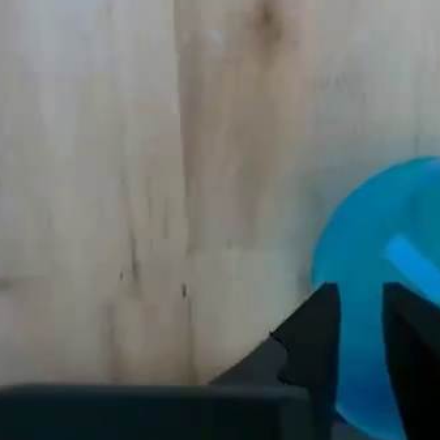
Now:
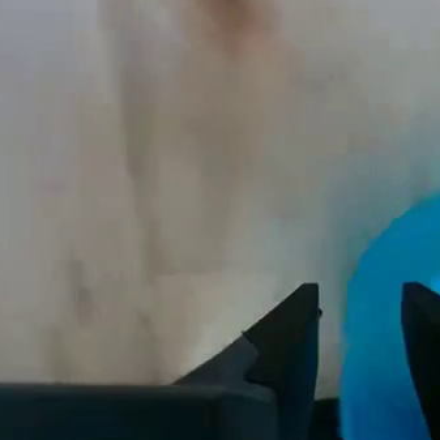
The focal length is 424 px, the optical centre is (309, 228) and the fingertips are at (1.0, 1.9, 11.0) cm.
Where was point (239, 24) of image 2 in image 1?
[272, 41]
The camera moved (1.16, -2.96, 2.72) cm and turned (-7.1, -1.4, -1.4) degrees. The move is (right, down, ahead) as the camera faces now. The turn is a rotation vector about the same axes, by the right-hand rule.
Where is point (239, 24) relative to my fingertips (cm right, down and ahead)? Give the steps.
Same point in image 1: (272, 41)
Lens distortion: small
Corrected for the turn = (272, 41) rotated by (7.1, 1.4, 1.4) degrees = (286, -26)
Disparity in y = -26 - 24 = -50 px
Pixels from centre = -26 - 228 = -254 px
Depth = (focal length × move down - pixels from centre × move ahead) / disparity = (424 × (-2.96) - (-254) × 2.72) / (-50) = (-1255.04 - (-690.88)) / (-50) = -564.16 / (-50) = 11.3 cm
Right of the camera = (x - centre x) × depth / focal length = (239 - 309) × 11.3 / 424 = -1.9 cm
Down from the camera = (y - centre y) × depth / focal length = (24 - 228) × 11.3 / 424 = -5.4 cm
Offset = (right, down, depth) - fingertips = (-1.9, -5.4, 11.3) - (1.0, 1.9, 11.0) = (-2.9, -7.3, 0.3) cm
Between the fingers? no
